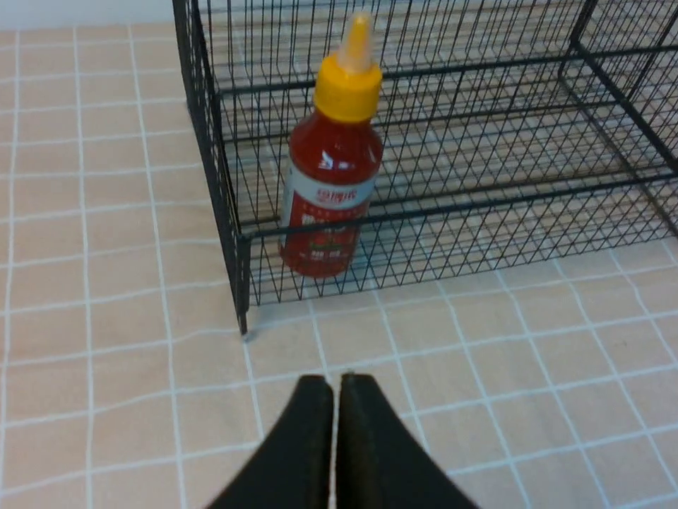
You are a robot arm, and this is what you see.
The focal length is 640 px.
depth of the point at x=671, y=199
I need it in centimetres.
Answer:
54.2 cm
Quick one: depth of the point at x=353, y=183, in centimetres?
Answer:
33.4 cm
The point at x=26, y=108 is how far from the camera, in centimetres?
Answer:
51.8 cm
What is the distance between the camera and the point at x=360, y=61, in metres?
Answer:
0.296 m
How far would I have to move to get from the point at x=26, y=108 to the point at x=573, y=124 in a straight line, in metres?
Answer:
0.472 m
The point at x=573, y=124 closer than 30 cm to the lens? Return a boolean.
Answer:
False
